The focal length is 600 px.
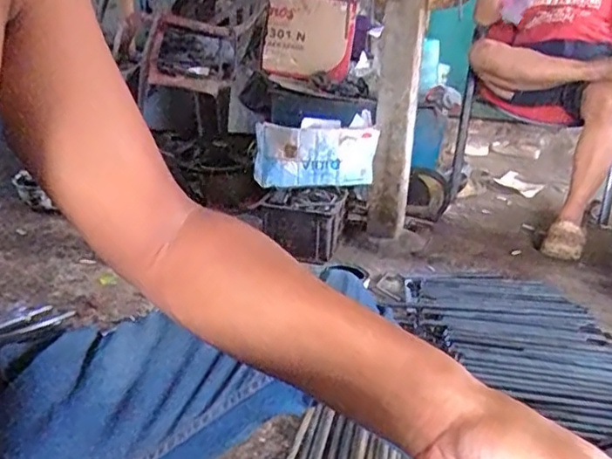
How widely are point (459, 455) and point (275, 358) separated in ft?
0.41

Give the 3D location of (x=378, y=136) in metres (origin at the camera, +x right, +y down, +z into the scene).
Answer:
(0.215, -0.274, 1.766)

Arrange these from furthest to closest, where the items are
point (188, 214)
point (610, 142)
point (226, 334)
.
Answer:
point (610, 142)
point (188, 214)
point (226, 334)

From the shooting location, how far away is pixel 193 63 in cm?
226.6

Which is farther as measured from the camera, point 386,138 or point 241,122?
point 241,122

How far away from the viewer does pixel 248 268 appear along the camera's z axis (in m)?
0.38

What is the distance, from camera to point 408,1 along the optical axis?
5.314 feet

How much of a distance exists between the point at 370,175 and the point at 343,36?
67.5 cm

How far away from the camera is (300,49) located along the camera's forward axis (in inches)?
87.40

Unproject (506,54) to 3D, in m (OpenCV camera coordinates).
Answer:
(0.678, -0.592, 2.029)

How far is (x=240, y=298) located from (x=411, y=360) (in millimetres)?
115

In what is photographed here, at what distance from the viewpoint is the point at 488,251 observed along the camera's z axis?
2032 millimetres

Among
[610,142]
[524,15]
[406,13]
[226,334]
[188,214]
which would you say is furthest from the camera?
[524,15]

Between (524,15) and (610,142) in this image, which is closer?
(610,142)

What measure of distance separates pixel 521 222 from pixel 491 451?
204.9 cm

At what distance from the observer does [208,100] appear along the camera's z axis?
224.9cm

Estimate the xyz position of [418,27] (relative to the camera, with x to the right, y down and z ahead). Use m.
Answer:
(0.314, -0.566, 1.681)

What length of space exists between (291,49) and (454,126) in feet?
2.96

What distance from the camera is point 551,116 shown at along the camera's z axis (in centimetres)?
208.8

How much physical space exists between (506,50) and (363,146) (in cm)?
69.9

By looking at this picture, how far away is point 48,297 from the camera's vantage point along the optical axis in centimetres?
147.4

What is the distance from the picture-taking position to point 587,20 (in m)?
2.11

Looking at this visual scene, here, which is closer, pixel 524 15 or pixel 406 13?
pixel 406 13
